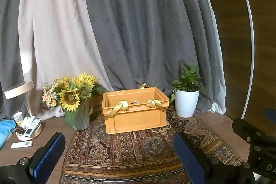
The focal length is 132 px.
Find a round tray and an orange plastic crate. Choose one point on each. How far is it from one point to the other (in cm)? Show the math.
Round tray: pixel (33, 135), depth ~ 56.5 cm
Orange plastic crate: pixel (135, 113), depth ~ 56.2 cm
Difference across the image ~ 54.5 cm
Depth difference = 56.5 - 56.2 = 0.3 cm
Straight-line distance = sqrt(difference across the image**2 + depth difference**2) = sqrt(54.5**2 + 0.3**2) = 54.5 cm
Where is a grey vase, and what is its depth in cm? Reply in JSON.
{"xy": [83, 118], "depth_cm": 61.7}
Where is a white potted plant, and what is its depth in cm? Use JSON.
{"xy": [186, 98], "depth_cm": 59.3}
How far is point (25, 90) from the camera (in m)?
0.52
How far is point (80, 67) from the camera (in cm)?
69.3
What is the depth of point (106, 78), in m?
0.79
